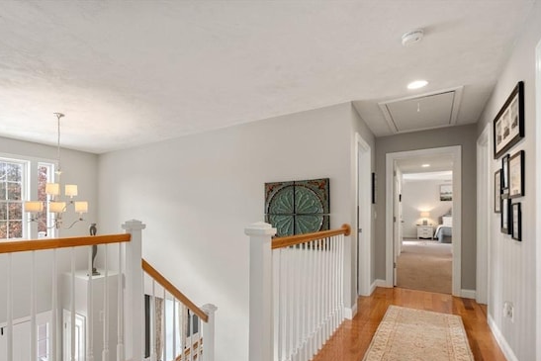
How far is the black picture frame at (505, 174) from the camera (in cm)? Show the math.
Opposite edges: (505, 154), (504, 194)
True span ≈ 31.8 cm
Apparent span = √((505 - 504)² + (194 - 154)²) = 40 px
Focal length ≈ 300 px
Depth = focal length × true span / apparent span = 300 × 31.8 / 40 = 238.5 cm
